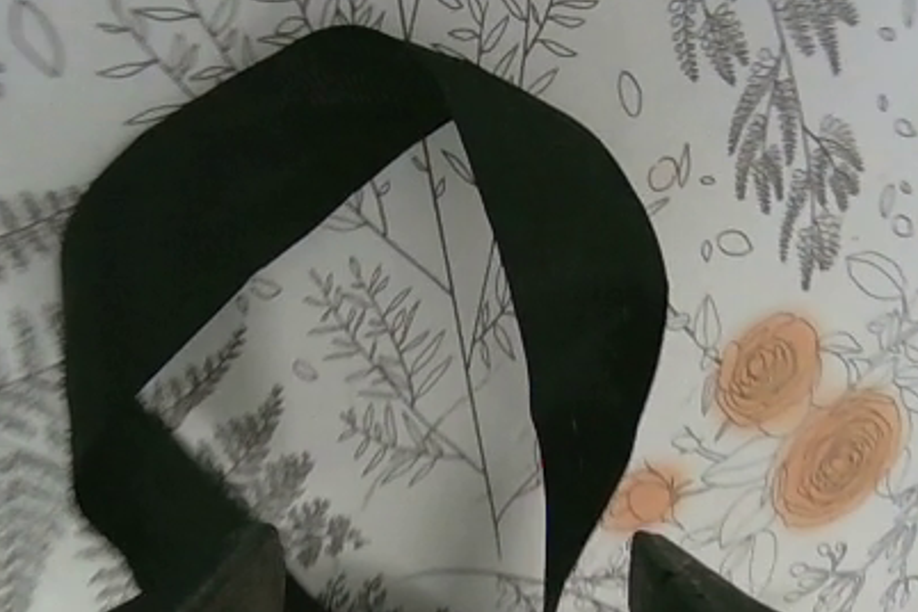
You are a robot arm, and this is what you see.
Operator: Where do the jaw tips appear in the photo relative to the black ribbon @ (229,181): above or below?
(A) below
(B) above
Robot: (A) below
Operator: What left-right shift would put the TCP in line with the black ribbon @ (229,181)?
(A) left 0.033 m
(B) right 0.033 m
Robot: (A) left 0.033 m
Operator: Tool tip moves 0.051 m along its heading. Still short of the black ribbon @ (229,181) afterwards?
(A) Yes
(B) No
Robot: (B) No
